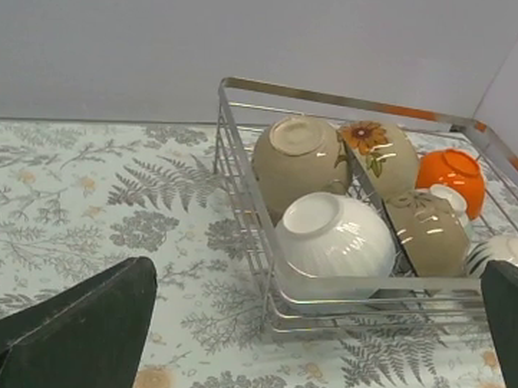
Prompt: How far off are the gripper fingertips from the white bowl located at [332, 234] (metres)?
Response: about 0.320m

